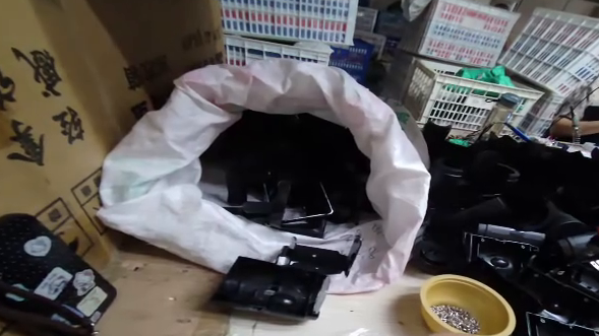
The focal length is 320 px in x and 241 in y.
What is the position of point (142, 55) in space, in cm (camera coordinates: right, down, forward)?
(-18.4, -17.3, 48.2)

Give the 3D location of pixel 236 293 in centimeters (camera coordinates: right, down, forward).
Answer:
(-7.0, 18.5, 34.5)

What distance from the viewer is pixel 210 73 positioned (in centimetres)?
37.7

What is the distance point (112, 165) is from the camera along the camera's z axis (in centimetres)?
38.9

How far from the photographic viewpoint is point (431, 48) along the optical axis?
7.414 ft

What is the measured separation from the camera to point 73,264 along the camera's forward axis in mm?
306

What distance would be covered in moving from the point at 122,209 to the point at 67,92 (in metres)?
0.147

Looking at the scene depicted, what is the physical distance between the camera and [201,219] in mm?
380

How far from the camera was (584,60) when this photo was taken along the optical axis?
155.9 centimetres

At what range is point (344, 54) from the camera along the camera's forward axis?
10.573ft

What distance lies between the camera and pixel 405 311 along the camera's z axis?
33.9 cm

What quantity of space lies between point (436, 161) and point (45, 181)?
56.6 cm

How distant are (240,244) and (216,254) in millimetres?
31

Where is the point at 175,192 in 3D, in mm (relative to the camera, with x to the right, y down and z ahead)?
(-137, 42, 396)

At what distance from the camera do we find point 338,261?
40.2cm

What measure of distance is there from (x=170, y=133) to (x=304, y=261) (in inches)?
9.83

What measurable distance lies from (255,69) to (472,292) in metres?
0.408

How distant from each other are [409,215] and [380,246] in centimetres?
10.1
